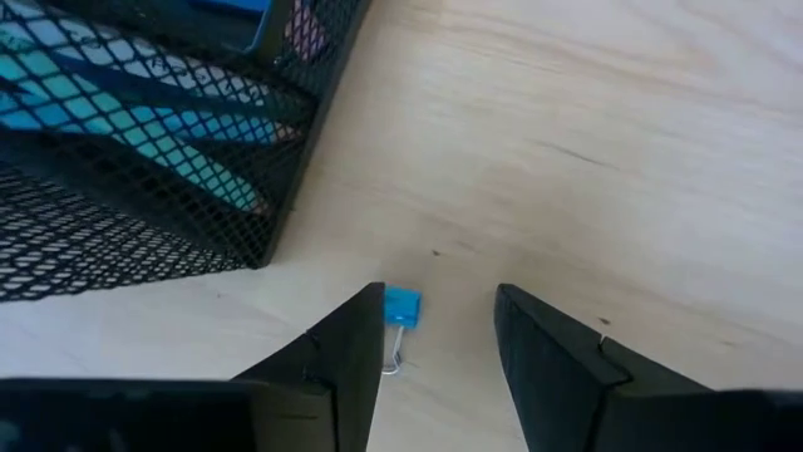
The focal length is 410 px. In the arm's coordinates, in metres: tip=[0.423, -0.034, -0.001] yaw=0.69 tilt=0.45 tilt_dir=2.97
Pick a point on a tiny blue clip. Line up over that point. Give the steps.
Tiny blue clip: at (400, 308)
Going straight down, the gripper lands at: (445, 299)
Gap right in the picture ≈ -0.012 m
Gap up in the picture ≈ -0.002 m
Picture right, in the arm's axes = (cos(yaw), sin(yaw)) = (cos(0.69), sin(0.69)) = (0.771, 0.637)
Picture up, in the arm's axes = (-sin(yaw), cos(yaw)) = (-0.637, 0.771)
Move = gap right * picture right + gap up * picture up = -0.012 * (0.771, 0.637) + (-0.002) * (-0.637, 0.771) = (-0.008, -0.009) m
New position = tip + move = (0.423, -0.034) + (-0.008, -0.009) = (0.415, -0.043) m
Length of the move = sqrt((-0.008)^2 + (-0.009)^2) = 0.012 m
Already lined up (within 0.02 m)? 0.012 < 0.02, so yes
